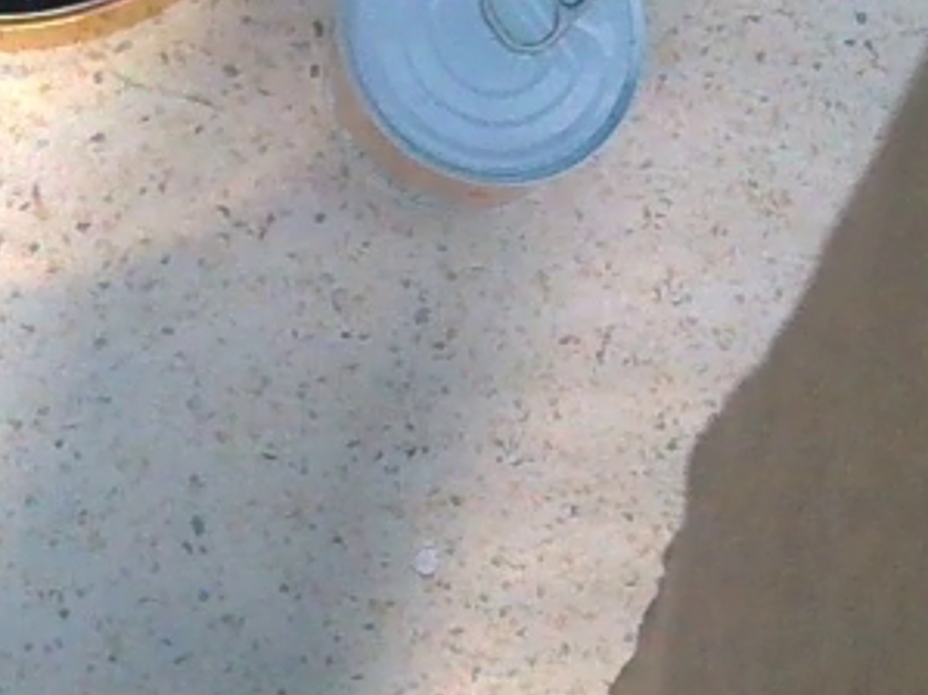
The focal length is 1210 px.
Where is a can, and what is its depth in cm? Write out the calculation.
Pixel: (491, 10)
Edges: (336, 35), (644, 35)
Size in pixels = 644 - 336 = 308 px
True size ≈ 7.5 cm
Depth = focal length * true size / size in pixels = 1210 * 7.5 / 308 = 29.5 cm
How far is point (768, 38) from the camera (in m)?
0.377
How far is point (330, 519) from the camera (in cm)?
34.5
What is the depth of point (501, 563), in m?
0.361
